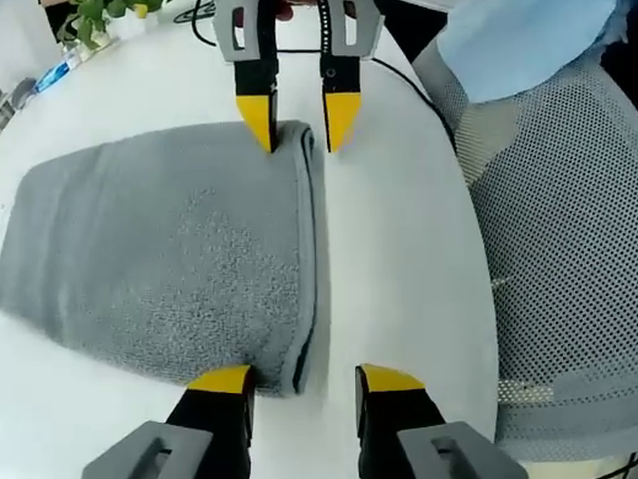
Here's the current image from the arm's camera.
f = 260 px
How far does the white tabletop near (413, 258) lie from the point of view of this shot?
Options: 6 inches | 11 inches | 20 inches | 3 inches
6 inches

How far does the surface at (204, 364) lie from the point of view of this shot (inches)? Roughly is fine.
5 inches

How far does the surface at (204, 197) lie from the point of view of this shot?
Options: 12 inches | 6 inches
6 inches

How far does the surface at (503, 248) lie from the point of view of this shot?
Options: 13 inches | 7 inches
7 inches

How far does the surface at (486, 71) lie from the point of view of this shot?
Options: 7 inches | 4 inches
7 inches

